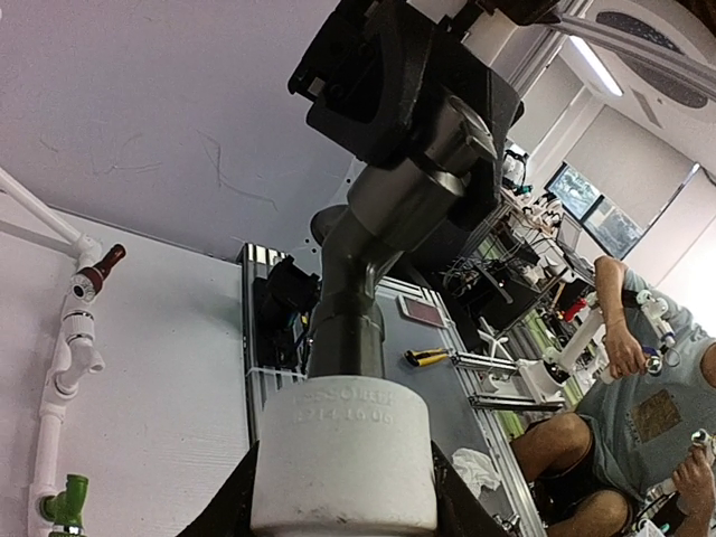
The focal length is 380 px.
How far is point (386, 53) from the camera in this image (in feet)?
0.372

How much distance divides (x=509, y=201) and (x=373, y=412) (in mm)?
3115

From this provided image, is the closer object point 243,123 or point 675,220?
point 243,123

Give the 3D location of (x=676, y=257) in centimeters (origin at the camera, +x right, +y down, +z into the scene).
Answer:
(409.8, -5.0, 353.4)

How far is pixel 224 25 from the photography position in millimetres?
494

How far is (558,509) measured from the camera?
817 mm

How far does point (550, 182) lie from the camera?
5.538 meters

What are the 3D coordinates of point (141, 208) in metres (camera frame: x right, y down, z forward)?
(-0.401, -0.103, 0.663)

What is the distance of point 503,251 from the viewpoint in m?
3.528

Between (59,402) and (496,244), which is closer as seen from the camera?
(59,402)

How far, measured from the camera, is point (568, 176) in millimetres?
5277

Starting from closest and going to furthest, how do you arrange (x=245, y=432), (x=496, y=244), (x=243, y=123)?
1. (x=245, y=432)
2. (x=243, y=123)
3. (x=496, y=244)

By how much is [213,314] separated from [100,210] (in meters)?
0.319

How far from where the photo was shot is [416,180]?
0.099m

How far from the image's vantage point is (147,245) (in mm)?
660

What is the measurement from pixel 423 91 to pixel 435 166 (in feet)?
0.080

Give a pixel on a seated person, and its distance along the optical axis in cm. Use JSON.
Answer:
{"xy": [638, 414], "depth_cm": 75.0}

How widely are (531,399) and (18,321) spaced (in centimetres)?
113.4
